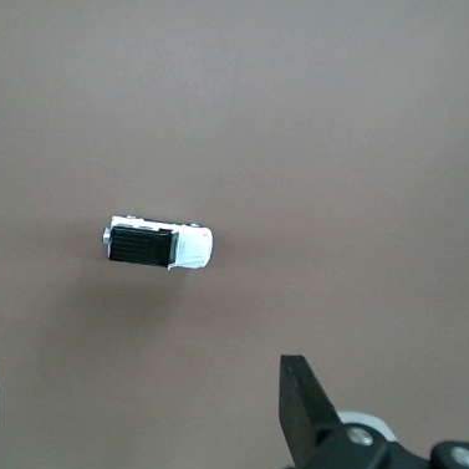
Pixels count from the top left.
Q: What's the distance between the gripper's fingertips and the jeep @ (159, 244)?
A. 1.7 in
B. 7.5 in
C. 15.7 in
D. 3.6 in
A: C
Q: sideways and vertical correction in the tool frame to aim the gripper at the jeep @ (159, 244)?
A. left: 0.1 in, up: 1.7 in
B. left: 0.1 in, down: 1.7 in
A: B
